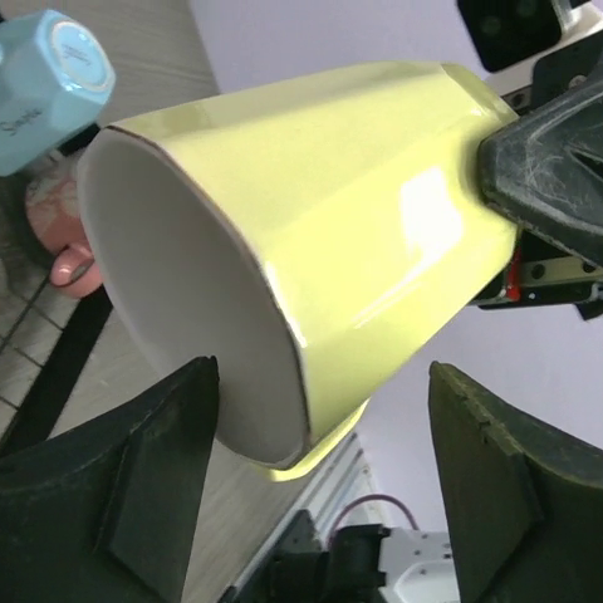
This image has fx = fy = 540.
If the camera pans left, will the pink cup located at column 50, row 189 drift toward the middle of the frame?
yes
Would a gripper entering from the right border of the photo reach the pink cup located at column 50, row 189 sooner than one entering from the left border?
no
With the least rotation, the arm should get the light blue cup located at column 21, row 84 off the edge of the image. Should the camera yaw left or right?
right
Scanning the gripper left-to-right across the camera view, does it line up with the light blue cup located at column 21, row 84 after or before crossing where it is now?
before
